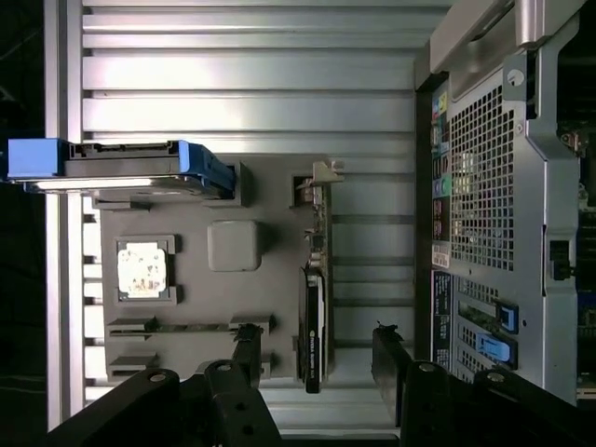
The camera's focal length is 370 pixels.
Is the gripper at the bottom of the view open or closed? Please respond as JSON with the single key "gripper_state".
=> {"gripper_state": "open"}
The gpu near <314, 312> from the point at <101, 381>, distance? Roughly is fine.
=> 9 inches.
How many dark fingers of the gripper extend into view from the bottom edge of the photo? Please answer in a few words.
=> Two fingers
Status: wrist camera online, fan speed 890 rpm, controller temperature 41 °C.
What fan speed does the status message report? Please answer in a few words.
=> 890 rpm
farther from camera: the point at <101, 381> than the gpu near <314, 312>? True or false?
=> True.
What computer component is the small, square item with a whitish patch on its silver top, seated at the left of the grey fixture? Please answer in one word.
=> Processor
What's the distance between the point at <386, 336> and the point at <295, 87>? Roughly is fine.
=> 11 inches.
